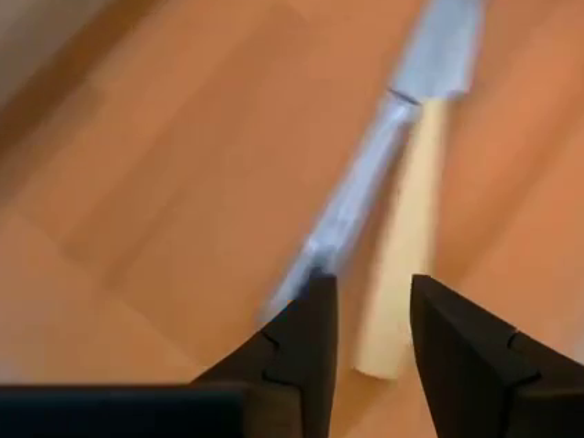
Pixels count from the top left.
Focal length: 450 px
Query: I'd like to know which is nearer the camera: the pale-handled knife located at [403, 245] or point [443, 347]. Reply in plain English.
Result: Between point [443, 347] and the pale-handled knife located at [403, 245], the nearer to the camera turns out to be point [443, 347].
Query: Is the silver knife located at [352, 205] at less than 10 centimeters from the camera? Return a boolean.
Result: false
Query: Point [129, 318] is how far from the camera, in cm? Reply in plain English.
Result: Measured from the camera, point [129, 318] is 16.5 centimeters away.
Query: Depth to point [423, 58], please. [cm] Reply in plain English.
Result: Along the camera's viewing axis, point [423, 58] is 17.3 centimeters out.
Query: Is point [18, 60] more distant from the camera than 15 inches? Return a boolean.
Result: false
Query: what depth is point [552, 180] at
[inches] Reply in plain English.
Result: In camera coordinates, point [552, 180] has a depth of 6.9 inches.
